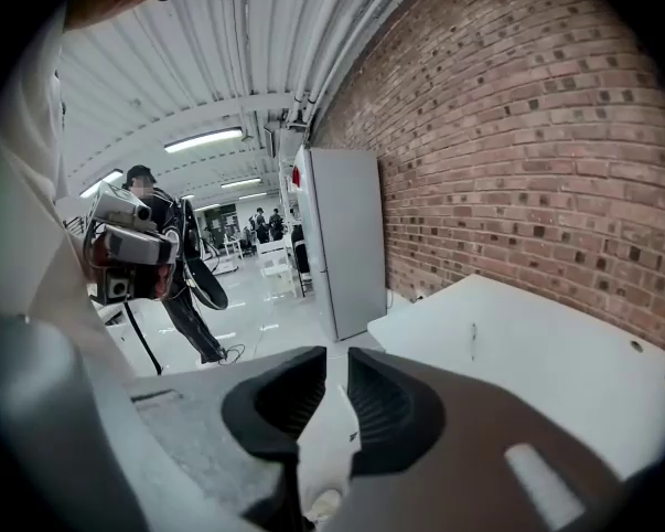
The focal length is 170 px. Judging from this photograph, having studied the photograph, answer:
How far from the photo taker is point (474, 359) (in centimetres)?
28.6

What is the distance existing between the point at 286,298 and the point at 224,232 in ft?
10.162

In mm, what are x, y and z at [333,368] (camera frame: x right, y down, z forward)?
(3, 770, 1146)

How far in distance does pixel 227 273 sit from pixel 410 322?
191.11 inches

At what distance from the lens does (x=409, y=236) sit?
107.4cm

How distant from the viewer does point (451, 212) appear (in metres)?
0.721

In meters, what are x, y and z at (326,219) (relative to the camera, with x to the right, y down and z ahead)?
(-0.038, -0.314, 1.092)

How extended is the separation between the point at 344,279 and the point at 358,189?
670 mm

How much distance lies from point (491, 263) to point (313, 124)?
3108 millimetres

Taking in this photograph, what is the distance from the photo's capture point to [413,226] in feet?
3.351

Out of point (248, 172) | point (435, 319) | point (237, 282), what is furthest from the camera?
point (248, 172)

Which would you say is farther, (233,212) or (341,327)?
(233,212)

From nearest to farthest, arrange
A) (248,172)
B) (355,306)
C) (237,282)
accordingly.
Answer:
(355,306)
(237,282)
(248,172)

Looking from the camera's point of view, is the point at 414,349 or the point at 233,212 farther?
the point at 233,212

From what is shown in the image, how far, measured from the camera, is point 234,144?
280.0cm

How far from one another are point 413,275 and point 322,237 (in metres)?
0.695

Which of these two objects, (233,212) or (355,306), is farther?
(233,212)

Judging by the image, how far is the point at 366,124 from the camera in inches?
45.61

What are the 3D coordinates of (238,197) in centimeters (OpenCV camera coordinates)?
(-252.4, -183.6, 397.9)

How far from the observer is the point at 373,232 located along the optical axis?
1.229 meters

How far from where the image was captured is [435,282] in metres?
0.933

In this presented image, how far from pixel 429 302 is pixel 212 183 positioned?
5.375m

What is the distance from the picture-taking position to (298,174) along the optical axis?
1156 mm
